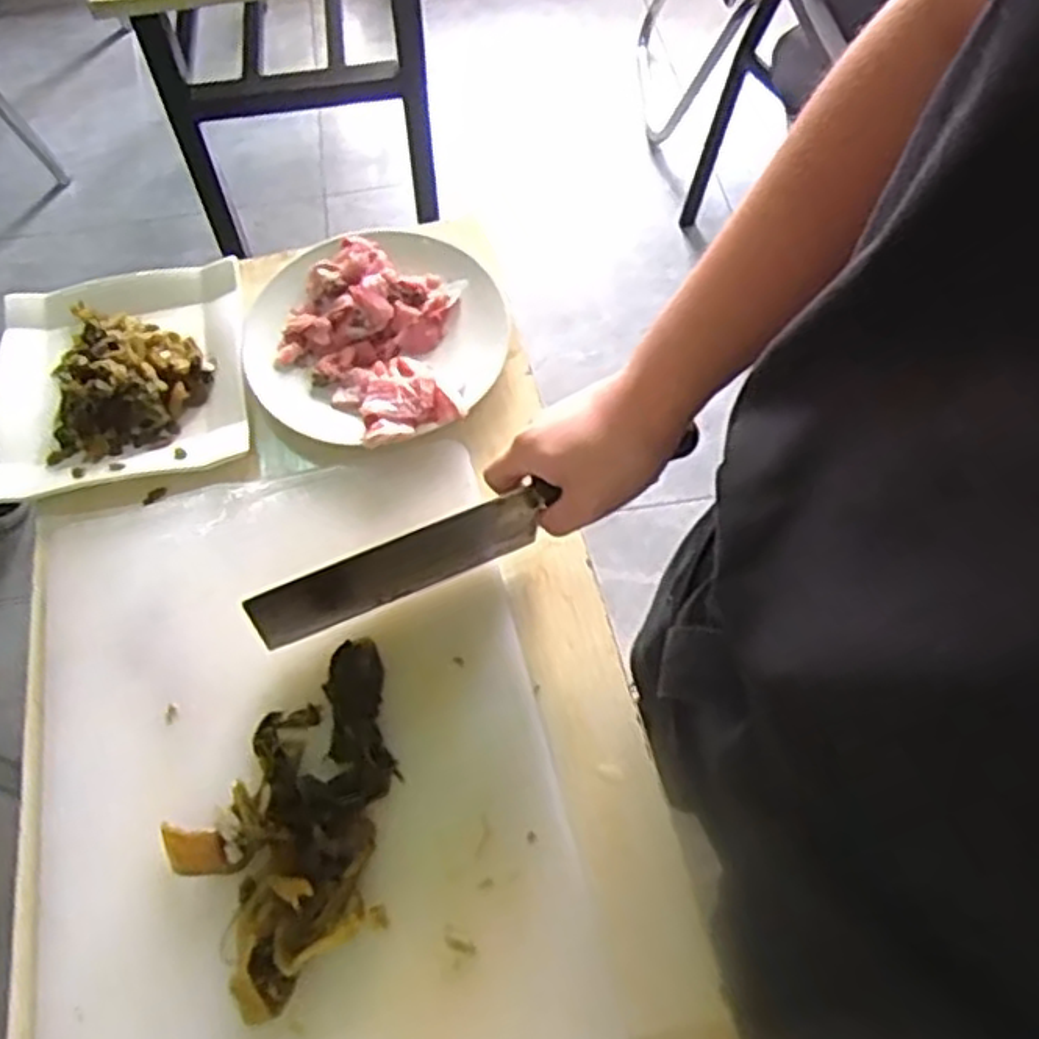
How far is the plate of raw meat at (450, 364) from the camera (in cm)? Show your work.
Edge pixels: (241, 337), (511, 337)
True size ~ 21.7 cm
Apparent size = 511 - 241 = 270 px
Focal length ~ 920 px
Depth = focal length * true size / apparent size = 920 * 21.7 / 270 = 73.9 cm
